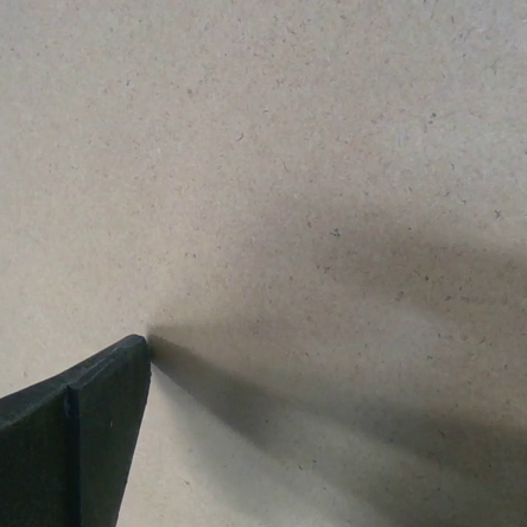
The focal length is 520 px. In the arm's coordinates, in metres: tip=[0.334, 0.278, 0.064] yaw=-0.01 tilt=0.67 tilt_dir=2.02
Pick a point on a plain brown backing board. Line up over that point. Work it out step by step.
Plain brown backing board: pixel (275, 183)
Spot straight below the gripper: (303, 346)
Offset right in the picture ≈ 0.003 m
Offset up in the picture ≈ 0.048 m
Picture right, in the arm's axes = (cos(yaw), sin(yaw)) = (cos(-0.01), sin(-0.01)) = (1.000, -0.010)
Picture up, in the arm's axes = (-sin(yaw), cos(yaw)) = (0.010, 1.000)
Move = offset right * picture right + offset up * picture up = 0.003 * (1.000, -0.010) + 0.048 * (0.010, 1.000) = (0.003, 0.048) m
Goal = tip + move = (0.334, 0.278) + (0.003, 0.048) = (0.337, 0.326) m
Length of the move = sqrt(0.003^2 + 0.048^2) = 0.048 m
Lined up before the move (within 0.02 m)? 0.048 >= 0.02, so no
